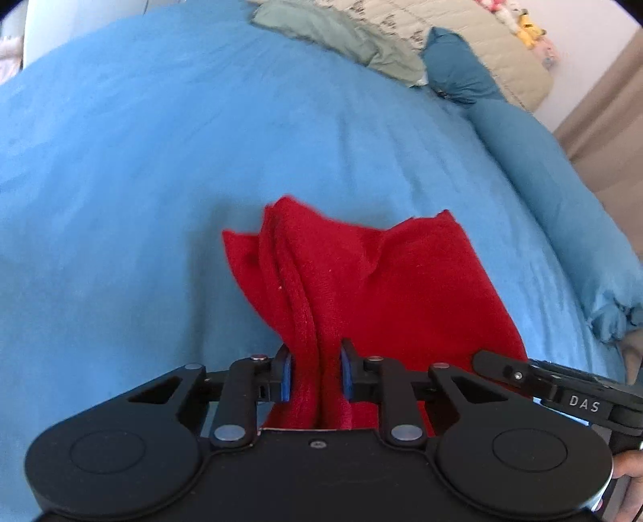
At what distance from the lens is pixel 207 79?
34.0 centimetres

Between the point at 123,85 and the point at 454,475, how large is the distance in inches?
17.97

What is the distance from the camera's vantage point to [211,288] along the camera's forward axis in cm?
19.4

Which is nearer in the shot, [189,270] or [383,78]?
[189,270]

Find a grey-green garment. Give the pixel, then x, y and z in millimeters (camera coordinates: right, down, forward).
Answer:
(342,36), at (70, -769, 708)

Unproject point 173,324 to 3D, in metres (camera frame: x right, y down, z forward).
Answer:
(-0.092, 0.029, 0.169)

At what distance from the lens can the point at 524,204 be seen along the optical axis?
2.089ft

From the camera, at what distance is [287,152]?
0.312 m

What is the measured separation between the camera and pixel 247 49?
1.559 feet

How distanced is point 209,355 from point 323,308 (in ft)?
0.257

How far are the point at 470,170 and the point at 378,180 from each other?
0.362m

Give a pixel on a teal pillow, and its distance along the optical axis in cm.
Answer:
(461, 68), 92.1 cm

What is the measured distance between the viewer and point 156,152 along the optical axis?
23.2 cm

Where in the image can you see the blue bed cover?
[140,180]

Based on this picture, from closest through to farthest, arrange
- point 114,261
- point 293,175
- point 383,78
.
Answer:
point 114,261, point 293,175, point 383,78

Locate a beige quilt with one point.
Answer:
(482, 43)

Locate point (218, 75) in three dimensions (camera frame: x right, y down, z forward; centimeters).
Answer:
(-15.8, -31.3, 35.9)

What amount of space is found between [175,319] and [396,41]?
1.127m

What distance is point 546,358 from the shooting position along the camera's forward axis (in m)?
0.338

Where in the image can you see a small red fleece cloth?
(377, 281)

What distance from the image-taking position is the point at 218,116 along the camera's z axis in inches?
11.79
